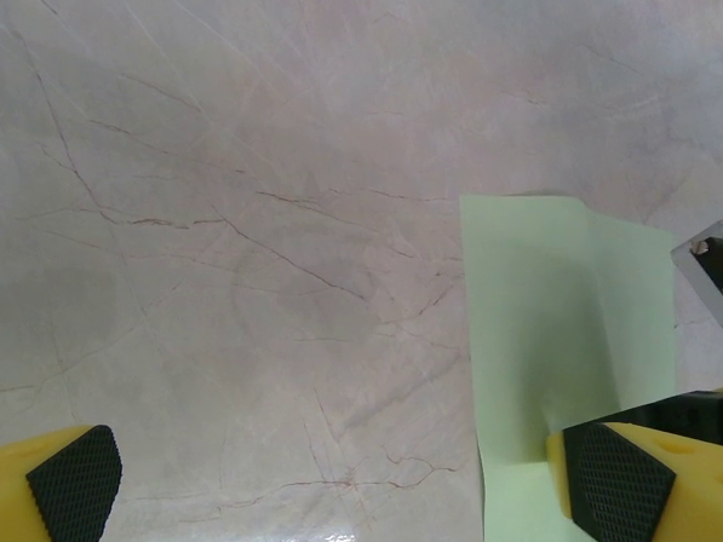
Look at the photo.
Estimate how far the spot at pixel (119, 407) lies from the spot at pixel (392, 255) in the physical scene. Answer: 10.9 cm
How far into the scene is the spot at pixel (523, 479), counting from the camera? Answer: 22.1 cm
what is distance of the spot at pixel (392, 190) to the camera Answer: 19.1 cm
Tell me which of the spot at pixel (392, 255) and the spot at pixel (578, 263) sits nearer to the lens. Answer: the spot at pixel (392, 255)
The spot at pixel (119, 407) vs the spot at pixel (554, 399), which is nearer the lens? Answer: the spot at pixel (119, 407)
Does the spot at pixel (182, 453) fall at a range of less than 30 cm from the camera? Yes or no? Answer: yes
